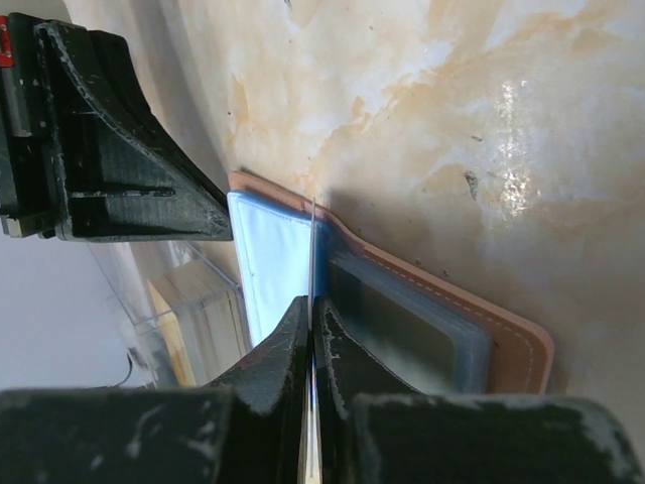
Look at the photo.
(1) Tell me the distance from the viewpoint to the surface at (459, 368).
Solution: 11.1 cm
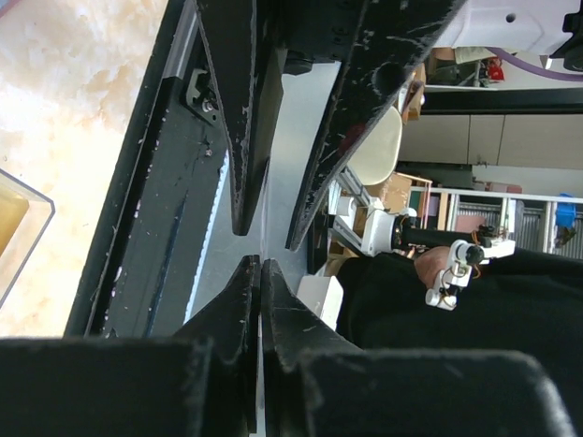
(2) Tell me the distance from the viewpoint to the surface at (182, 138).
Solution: 43.2 cm
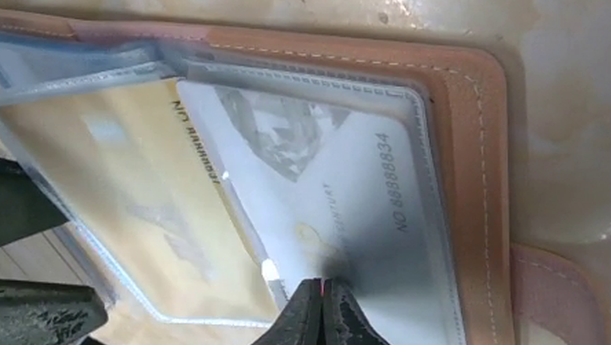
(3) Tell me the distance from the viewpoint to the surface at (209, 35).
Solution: 11.9 cm
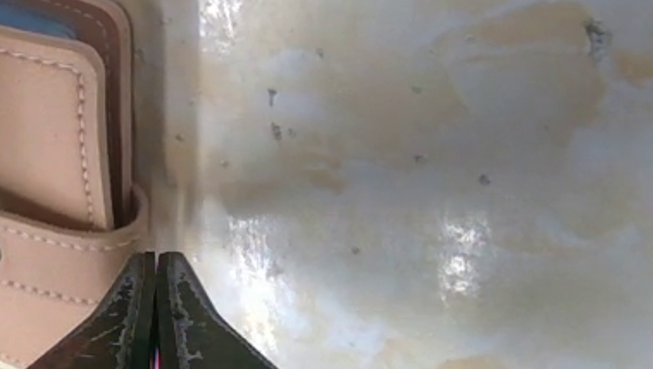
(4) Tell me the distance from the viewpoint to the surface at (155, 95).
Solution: 13.7 cm
